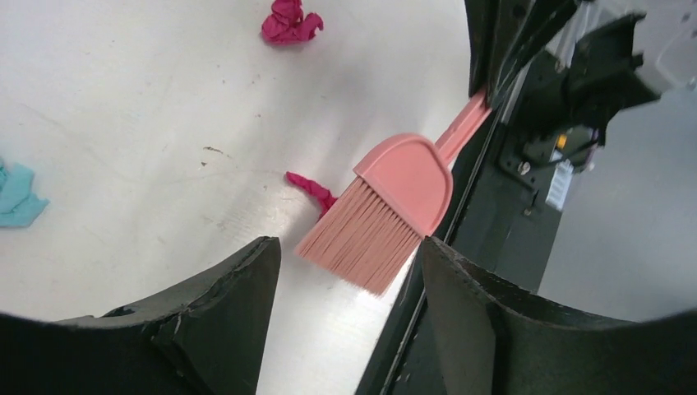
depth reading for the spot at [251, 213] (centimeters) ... 34.3
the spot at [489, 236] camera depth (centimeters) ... 42.1
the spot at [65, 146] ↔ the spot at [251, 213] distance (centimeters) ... 16.7
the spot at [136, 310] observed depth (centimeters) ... 7.3
